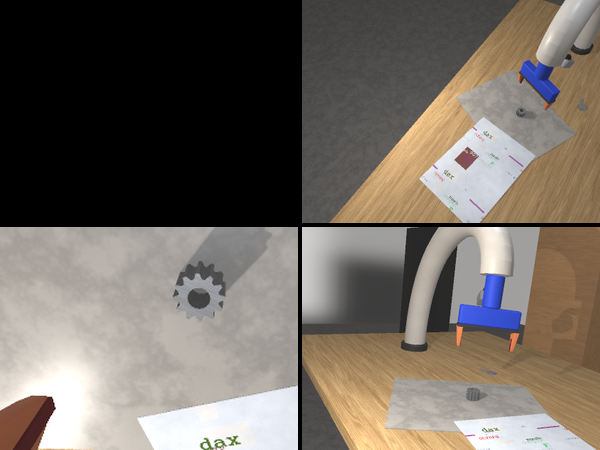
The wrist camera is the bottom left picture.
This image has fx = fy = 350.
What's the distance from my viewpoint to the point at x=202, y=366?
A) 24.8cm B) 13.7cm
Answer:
A) 24.8cm
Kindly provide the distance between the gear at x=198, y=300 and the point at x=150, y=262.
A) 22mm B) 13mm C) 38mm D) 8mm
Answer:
C) 38mm
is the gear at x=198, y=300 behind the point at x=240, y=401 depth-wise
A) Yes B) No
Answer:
B) No
